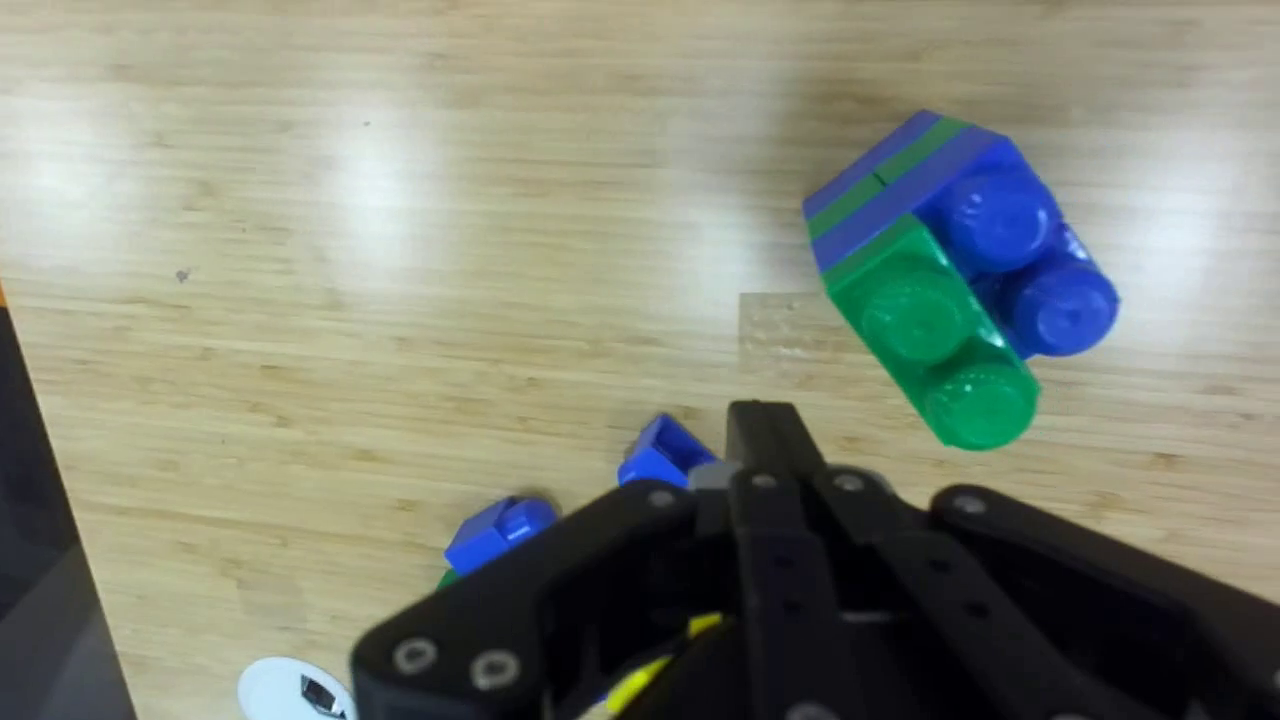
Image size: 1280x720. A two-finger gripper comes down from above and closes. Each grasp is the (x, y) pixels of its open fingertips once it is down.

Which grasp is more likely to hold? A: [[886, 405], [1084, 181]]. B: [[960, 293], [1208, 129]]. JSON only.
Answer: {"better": "A", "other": "finger_hits_object"}

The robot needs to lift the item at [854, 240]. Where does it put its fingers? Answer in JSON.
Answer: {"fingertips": [[846, 369], [1102, 201]]}

